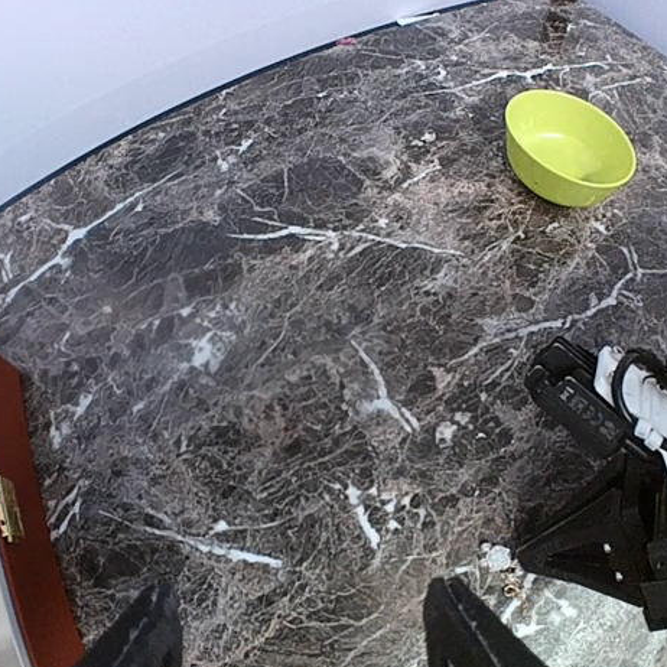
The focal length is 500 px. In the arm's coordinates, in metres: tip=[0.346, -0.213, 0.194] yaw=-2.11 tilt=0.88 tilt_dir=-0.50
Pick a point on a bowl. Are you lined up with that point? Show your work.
Bowl: at (572, 155)
Where the gripper would land if it went straight down: (321, 586)
Gap right in the picture ≈ 0.231 m
Gap up in the picture ≈ 0.311 m
Picture right, in the arm's axes = (cos(yaw), sin(yaw)) = (cos(-2.11), sin(-2.11)) = (-0.513, -0.858)
Picture up, in the arm's axes = (-sin(yaw), cos(yaw)) = (0.858, -0.513)
Move = gap right × picture right + gap up × picture up = 0.231 × (-0.513, -0.858) + 0.311 × (0.858, -0.513) = (0.148, -0.358) m
Target = tip + move = (0.346, -0.213) + (0.148, -0.358) = (0.494, -0.571) m
Length of the move = √(0.148² + (-0.358)²) = 0.387 m
Lined up (within 0.02 m)? 0.387 ≥ 0.02, so no
